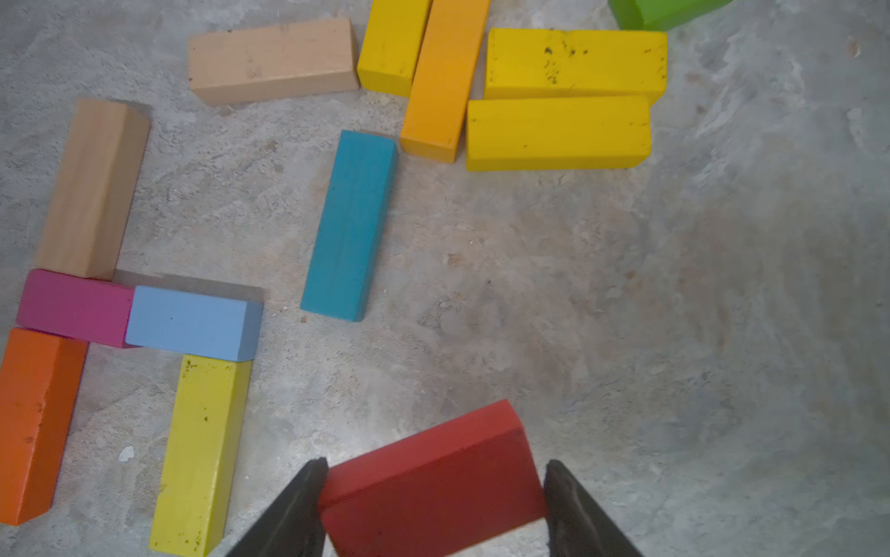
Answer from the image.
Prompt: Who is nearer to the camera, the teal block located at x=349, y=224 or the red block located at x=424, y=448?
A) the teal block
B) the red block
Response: B) the red block

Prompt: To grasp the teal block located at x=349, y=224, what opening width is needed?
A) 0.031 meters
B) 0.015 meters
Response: A) 0.031 meters

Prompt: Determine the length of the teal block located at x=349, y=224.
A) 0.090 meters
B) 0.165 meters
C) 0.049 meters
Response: A) 0.090 meters

